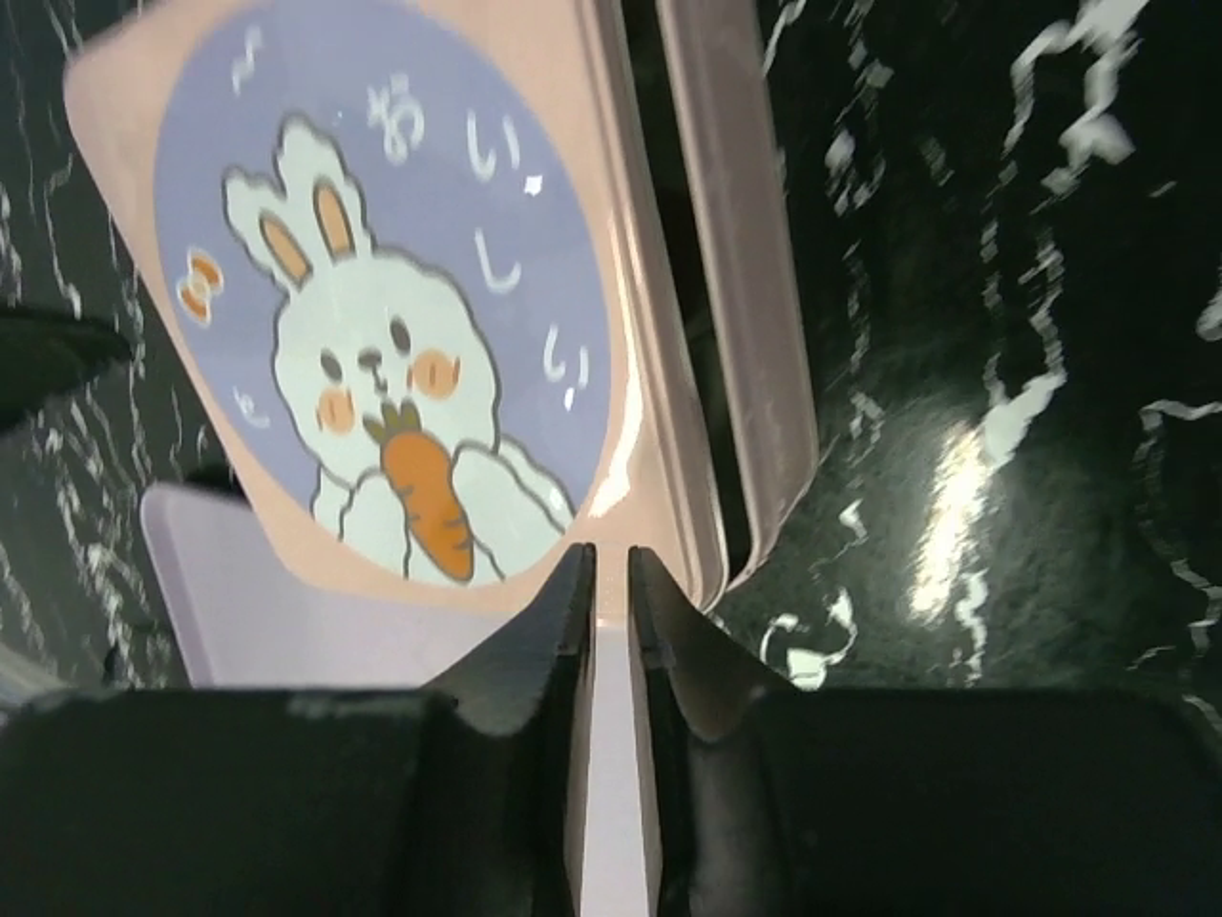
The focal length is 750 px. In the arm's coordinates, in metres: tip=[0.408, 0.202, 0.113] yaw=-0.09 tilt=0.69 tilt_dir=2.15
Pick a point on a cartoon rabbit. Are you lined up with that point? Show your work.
Cartoon rabbit: pixel (384, 371)
Where the gripper would land if lowered straight down: (666, 513)
Offset right in the picture ≈ -0.088 m
Offset up in the picture ≈ 0.023 m
Picture right, in the arm's axes = (cos(yaw), sin(yaw)) = (cos(-0.09), sin(-0.09)) = (0.996, -0.090)
Picture up, in the arm's axes = (-sin(yaw), cos(yaw)) = (0.090, 0.996)
Move = offset right · picture right + offset up · picture up = -0.088 · (0.996, -0.090) + 0.023 · (0.090, 0.996) = (-0.086, 0.031) m
Goal = tip + move = (0.408, 0.202) + (-0.086, 0.031) = (0.322, 0.233) m
Length of the move = √((-0.086)² + 0.031²) = 0.091 m
Lined up (within 0.02 m)? 0.091 ≥ 0.02, so no
